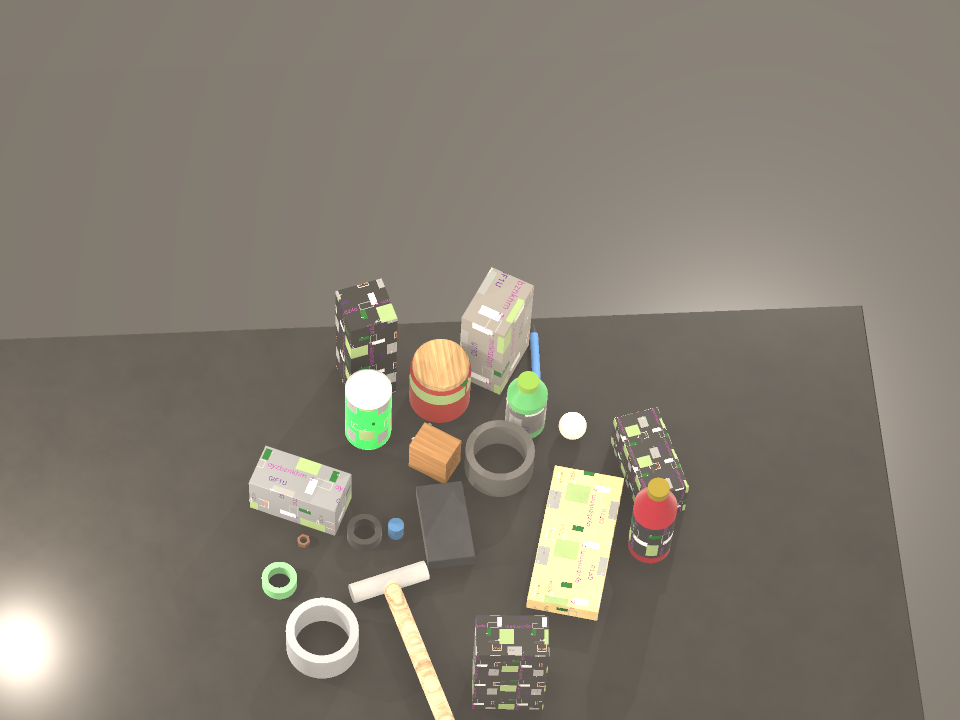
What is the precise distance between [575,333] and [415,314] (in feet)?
3.701

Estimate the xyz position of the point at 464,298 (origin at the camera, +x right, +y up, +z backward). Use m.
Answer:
(-0.028, 0.111, -5.822)

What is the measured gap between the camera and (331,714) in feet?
14.358

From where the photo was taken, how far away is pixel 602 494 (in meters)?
4.536

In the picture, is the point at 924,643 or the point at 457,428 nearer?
the point at 457,428

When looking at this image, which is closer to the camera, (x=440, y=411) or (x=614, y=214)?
(x=440, y=411)

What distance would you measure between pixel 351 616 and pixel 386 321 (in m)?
0.411

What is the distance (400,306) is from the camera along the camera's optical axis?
5809 mm

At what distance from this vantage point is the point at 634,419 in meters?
4.549

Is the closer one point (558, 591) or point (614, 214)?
point (558, 591)

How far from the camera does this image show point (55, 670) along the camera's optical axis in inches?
173.07

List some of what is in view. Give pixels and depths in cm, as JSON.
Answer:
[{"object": "can", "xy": [368, 409], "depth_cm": 448.9}]

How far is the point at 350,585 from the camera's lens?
4.451 m

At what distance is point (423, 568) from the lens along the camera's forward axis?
446.6cm

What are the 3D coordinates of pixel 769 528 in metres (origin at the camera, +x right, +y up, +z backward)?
(0.408, -0.237, -4.547)

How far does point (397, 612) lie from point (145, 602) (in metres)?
0.349

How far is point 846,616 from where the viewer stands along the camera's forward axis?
4480 mm

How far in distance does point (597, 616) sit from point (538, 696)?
16.2cm
